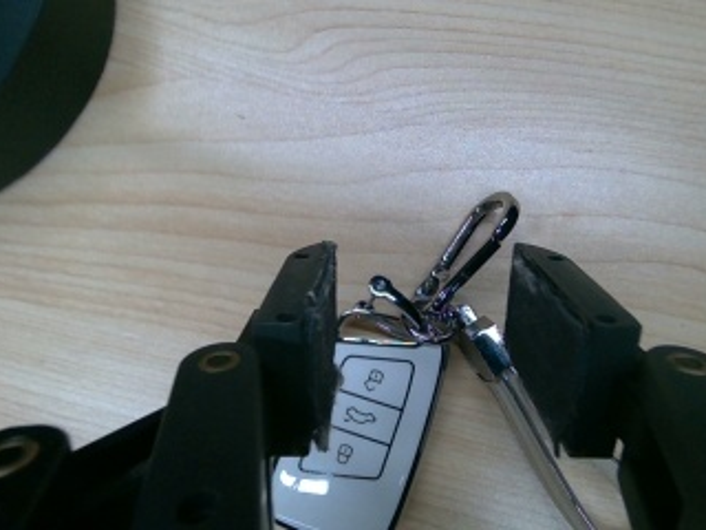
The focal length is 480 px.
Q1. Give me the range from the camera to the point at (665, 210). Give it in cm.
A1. Approx. 15 centimetres

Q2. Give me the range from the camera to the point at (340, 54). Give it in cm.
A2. Approx. 16 centimetres

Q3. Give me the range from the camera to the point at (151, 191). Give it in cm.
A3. Approx. 16 centimetres

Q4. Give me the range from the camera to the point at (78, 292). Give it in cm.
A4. Approx. 16 centimetres

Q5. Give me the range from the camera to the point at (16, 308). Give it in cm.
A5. Approx. 16 centimetres

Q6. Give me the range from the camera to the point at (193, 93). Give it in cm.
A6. Approx. 17 centimetres

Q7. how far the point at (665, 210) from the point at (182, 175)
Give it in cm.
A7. Approx. 16 centimetres

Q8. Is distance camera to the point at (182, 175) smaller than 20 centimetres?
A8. Yes

